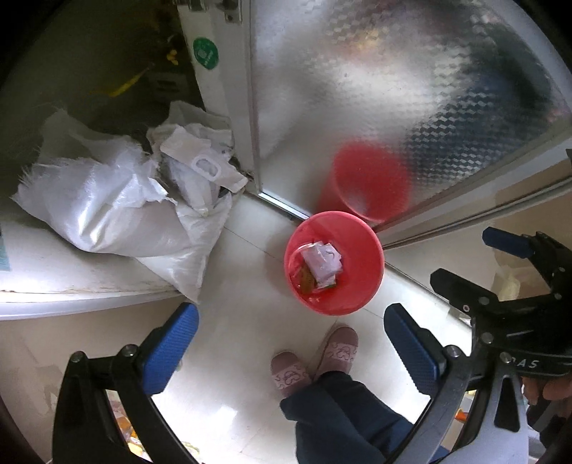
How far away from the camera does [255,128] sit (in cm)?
31.5

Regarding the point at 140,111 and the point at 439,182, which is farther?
the point at 140,111

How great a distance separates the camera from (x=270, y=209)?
650 millimetres

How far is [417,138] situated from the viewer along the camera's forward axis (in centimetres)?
18.4

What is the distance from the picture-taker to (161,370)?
0.07m

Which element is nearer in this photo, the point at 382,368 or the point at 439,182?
the point at 439,182

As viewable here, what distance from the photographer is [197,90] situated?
28.2 cm

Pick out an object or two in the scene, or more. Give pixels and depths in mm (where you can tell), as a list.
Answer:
- round green sticker [205, 54]
- orange-brown scrap [306, 282]: 591 mm
- frosted glass door [358, 89]

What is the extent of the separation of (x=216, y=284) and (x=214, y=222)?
0.20 metres

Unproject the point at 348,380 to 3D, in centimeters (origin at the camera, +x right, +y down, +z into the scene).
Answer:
(15.8, 37.5, 48.2)

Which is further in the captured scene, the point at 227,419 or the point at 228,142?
the point at 227,419

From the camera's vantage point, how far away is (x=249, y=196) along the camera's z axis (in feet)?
2.13

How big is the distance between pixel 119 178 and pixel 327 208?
0.41 metres

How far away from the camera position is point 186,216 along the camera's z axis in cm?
46.5

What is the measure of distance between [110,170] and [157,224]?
0.512 feet

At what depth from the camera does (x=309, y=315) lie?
0.61m

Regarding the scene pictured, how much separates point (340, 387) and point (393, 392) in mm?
343

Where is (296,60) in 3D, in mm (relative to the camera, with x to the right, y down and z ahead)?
(7, -181, 163)
